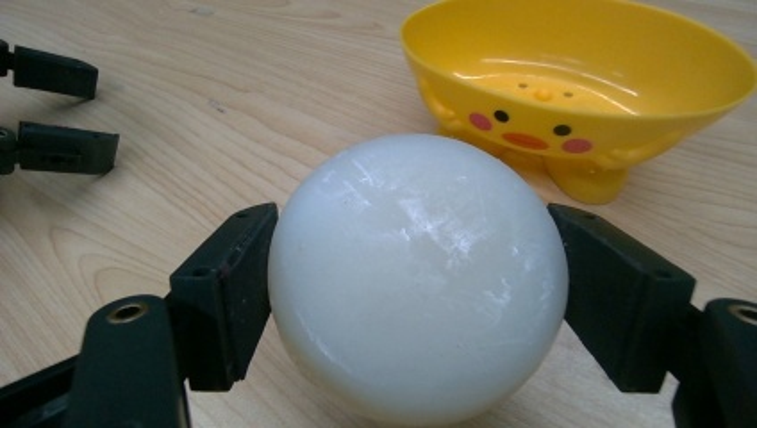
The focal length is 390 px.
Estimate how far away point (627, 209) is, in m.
0.167
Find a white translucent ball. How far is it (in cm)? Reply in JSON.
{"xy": [418, 268], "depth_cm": 7.6}
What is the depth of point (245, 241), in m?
0.081
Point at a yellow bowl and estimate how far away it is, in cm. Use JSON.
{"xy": [579, 82], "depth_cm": 17.6}
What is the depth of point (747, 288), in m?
0.144
